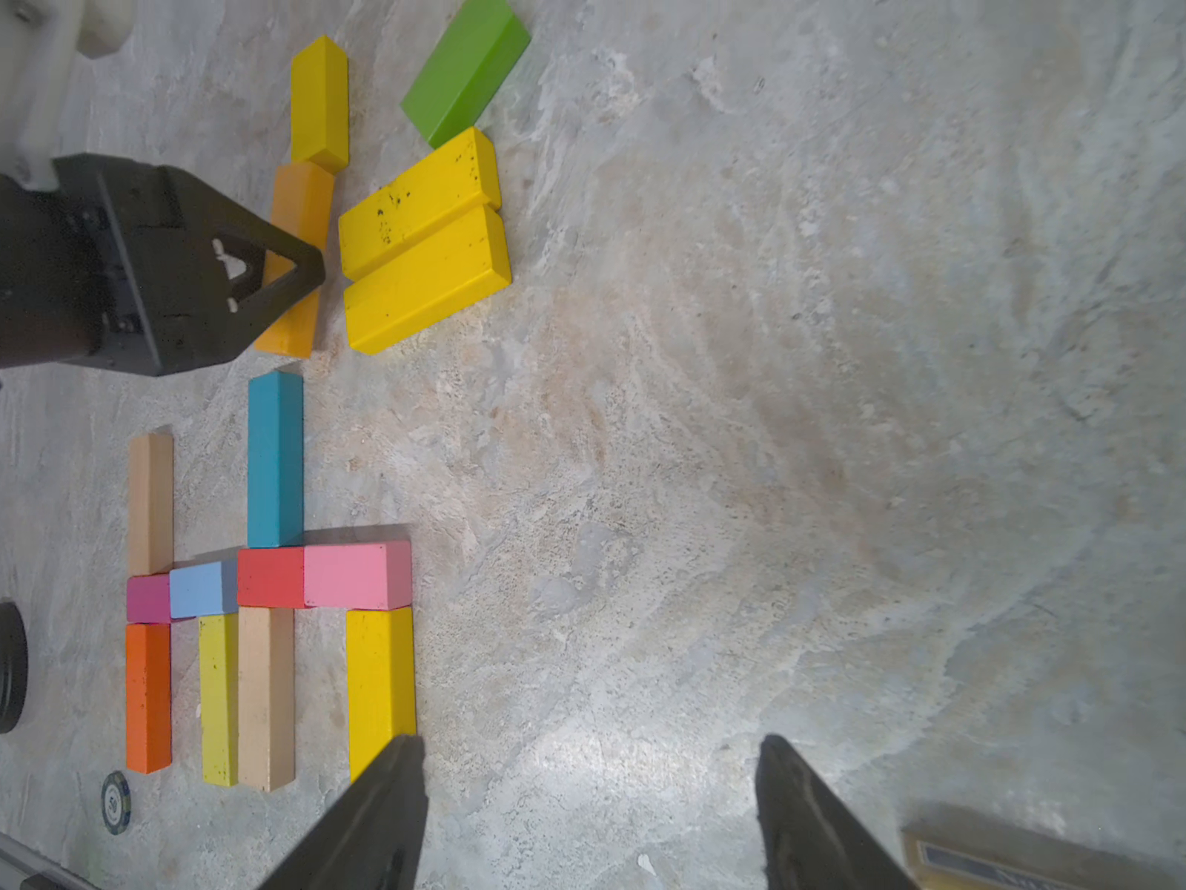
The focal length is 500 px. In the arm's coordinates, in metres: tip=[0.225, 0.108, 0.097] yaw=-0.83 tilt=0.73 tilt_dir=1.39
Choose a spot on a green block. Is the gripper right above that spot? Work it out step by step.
Green block: at (484, 41)
Going straight down, the gripper lands at: (709, 652)
Gap right in the picture ~ -0.085 m
Gap up in the picture ~ 0.231 m
Picture right, in the arm's axes = (cos(yaw), sin(yaw)) = (cos(-0.83), sin(-0.83)) = (0.675, -0.738)
Picture up, in the arm's axes = (-sin(yaw), cos(yaw)) = (0.738, 0.675)
Move = gap right * picture right + gap up * picture up = -0.085 * (0.675, -0.738) + 0.231 * (0.738, 0.675) = (0.113, 0.219) m
New position = tip + move = (0.225, 0.108) + (0.113, 0.219) = (0.338, 0.327) m
Length of the move = sqrt(0.113**2 + 0.219**2) = 0.246 m
Lined up (within 0.02 m)? 0.246 >= 0.02, so no
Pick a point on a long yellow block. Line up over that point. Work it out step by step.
Long yellow block: at (380, 632)
Going straight down, the gripper lands at: (709, 652)
Gap right in the picture ~ -0.145 m
Gap up in the picture ~ -0.006 m, ignoring height (the point only appears above the landing spot because of the viewpoint)
Picture right, in the arm's axes = (cos(yaw), sin(yaw)) = (cos(-0.83), sin(-0.83)) = (0.675, -0.738)
Picture up, in the arm's axes = (-sin(yaw), cos(yaw)) = (0.738, 0.675)
Move = gap right * picture right + gap up * picture up = -0.145 * (0.675, -0.738) + (-0.006) * (0.738, 0.675) = (-0.102, 0.103) m
New position = tip + move = (0.225, 0.108) + (-0.102, 0.103) = (0.123, 0.211) m
Length of the move = sqrt((-0.102)**2 + 0.103**2) = 0.145 m
Already lined up (within 0.02 m)? 0.145 >= 0.02, so no
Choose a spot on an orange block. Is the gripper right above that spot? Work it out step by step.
Orange block: at (302, 180)
Going straight down, the gripper lands at: (709, 652)
Gap right in the picture ~ -0.205 m
Gap up in the picture ~ 0.208 m
Picture right, in the arm's axes = (cos(yaw), sin(yaw)) = (cos(-0.83), sin(-0.83)) = (0.675, -0.738)
Picture up, in the arm's axes = (-sin(yaw), cos(yaw)) = (0.738, 0.675)
Move = gap right * picture right + gap up * picture up = -0.205 * (0.675, -0.738) + 0.208 * (0.738, 0.675) = (0.015, 0.292) m
New position = tip + move = (0.225, 0.108) + (0.015, 0.292) = (0.240, 0.400) m
Length of the move = sqrt(0.015**2 + 0.292**2) = 0.292 m
Lined up (within 0.02 m)? 0.292 >= 0.02, so no
